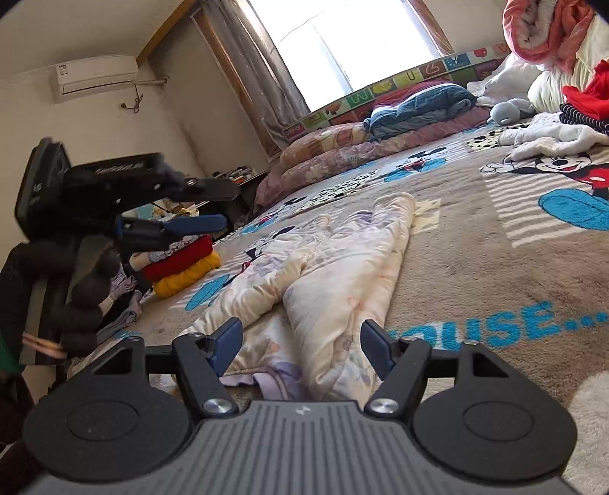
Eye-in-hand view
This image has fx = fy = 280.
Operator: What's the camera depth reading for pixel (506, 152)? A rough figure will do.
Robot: 44 centimeters
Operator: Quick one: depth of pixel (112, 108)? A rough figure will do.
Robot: 177 centimeters
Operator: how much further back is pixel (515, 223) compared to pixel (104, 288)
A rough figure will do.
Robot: 6 centimeters
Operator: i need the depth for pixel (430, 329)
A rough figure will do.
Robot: 18 centimeters
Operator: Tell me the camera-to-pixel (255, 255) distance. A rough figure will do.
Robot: 62 centimeters
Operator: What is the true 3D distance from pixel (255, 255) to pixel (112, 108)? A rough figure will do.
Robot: 228 centimeters
